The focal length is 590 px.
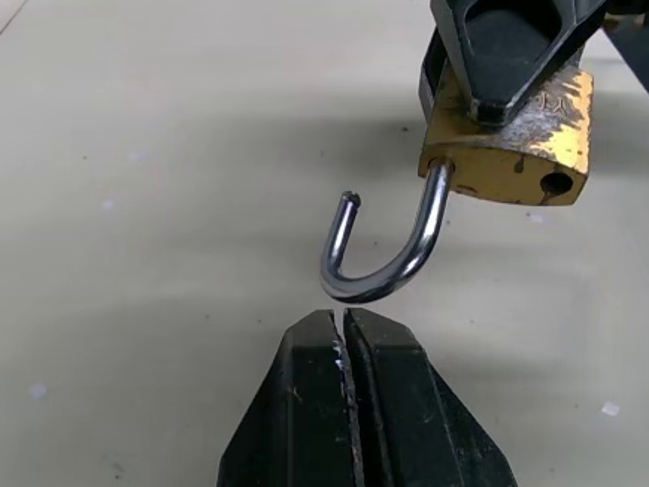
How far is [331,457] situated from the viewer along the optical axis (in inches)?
2.40

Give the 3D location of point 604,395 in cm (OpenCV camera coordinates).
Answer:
(9.4, 5.1, 20.0)

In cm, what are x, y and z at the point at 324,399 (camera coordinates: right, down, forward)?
(0.0, 1.8, 6.8)

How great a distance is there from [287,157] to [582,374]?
0.153m

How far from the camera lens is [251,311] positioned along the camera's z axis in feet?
0.682

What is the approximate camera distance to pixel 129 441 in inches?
6.64

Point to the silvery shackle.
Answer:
(418, 244)

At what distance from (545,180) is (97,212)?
19.2cm

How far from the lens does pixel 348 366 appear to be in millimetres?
76

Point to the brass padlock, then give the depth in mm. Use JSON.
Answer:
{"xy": [509, 145], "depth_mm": 94}

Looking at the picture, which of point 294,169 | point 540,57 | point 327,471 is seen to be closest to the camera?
point 327,471

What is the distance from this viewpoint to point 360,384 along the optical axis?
0.242ft

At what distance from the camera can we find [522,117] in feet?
0.311

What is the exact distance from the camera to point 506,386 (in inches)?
7.79

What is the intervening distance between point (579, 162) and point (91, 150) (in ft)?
0.761

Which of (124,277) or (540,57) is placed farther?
(124,277)

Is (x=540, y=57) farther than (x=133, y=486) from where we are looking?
No

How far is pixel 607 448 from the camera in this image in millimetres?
185

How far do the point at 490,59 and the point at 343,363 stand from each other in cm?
5.4
